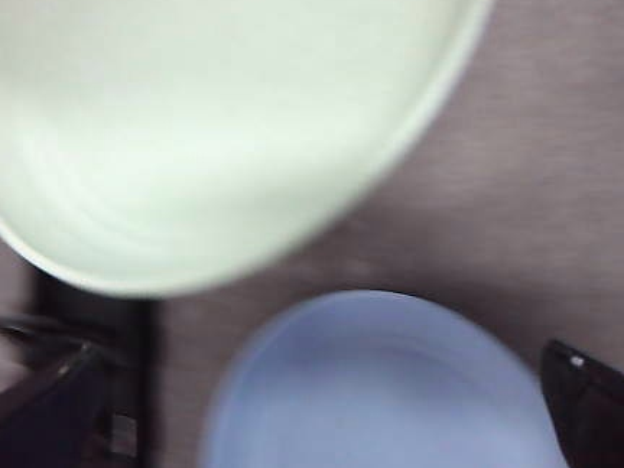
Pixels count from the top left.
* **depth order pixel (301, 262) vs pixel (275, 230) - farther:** pixel (301, 262)
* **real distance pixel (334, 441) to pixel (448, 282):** 10 centimetres
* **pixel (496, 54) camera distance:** 32 centimetres
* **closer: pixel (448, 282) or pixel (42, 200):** pixel (42, 200)
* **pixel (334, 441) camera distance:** 34 centimetres
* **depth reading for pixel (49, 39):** 28 centimetres
